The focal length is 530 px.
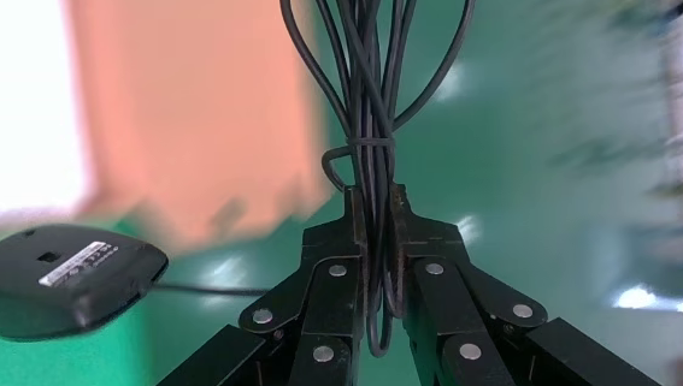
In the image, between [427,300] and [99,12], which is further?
[99,12]

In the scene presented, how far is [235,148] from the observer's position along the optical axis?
1.715ft

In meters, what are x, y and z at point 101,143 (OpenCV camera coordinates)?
(-0.207, -0.043, 0.454)

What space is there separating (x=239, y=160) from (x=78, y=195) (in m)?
0.148

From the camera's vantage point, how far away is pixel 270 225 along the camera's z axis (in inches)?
21.83

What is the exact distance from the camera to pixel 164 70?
1.548 feet

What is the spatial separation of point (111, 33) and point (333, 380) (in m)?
0.435

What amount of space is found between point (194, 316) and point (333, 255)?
46.6 centimetres

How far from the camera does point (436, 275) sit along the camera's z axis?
0.112 m

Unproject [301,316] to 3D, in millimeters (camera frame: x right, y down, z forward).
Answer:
(-8, 25, 104)

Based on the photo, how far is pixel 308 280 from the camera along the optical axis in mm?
114

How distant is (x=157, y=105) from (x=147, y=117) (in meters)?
0.015

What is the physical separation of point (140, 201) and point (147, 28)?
0.152 m

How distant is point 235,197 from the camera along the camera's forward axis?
1.705 ft

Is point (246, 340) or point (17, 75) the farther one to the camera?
point (17, 75)

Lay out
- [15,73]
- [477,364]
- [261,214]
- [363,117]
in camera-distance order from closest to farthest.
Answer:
[477,364], [363,117], [15,73], [261,214]

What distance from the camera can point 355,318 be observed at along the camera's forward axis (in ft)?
0.335

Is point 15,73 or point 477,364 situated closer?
point 477,364

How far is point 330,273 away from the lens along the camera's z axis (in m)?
0.116

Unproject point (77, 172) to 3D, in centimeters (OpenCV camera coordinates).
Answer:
(-23.2, -1.8, 46.1)

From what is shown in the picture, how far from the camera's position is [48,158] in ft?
1.453

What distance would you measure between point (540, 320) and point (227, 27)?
0.490 m

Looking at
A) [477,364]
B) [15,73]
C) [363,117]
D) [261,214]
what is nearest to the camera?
[477,364]
